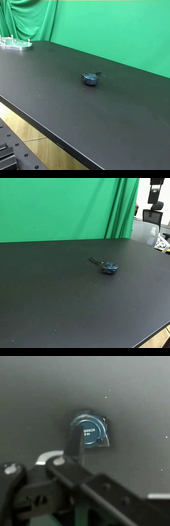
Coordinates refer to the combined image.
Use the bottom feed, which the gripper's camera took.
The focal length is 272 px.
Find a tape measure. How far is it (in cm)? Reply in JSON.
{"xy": [94, 431], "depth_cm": 42.7}
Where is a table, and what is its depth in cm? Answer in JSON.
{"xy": [165, 364], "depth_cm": 43.4}
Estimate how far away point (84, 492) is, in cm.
9.0
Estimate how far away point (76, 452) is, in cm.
12.6
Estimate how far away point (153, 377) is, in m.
0.439
